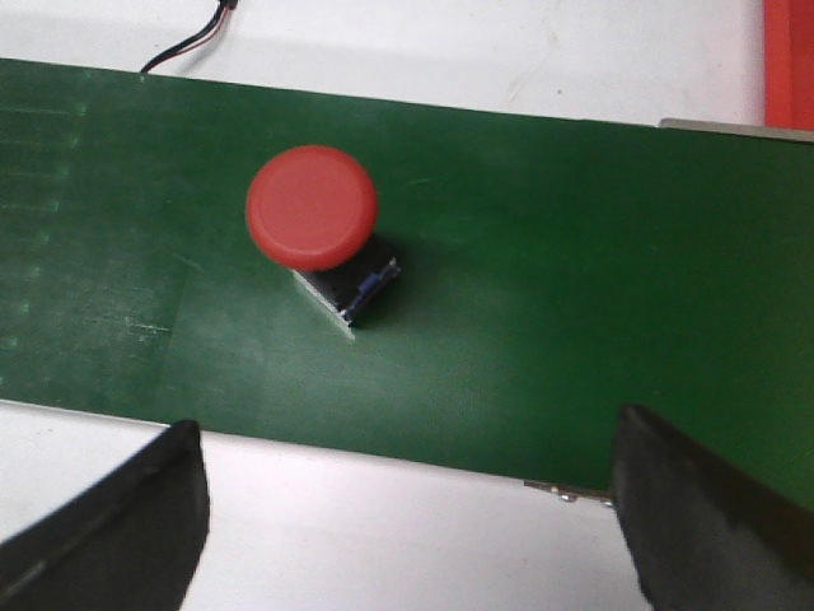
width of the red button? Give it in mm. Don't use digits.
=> thirty-seven millimetres
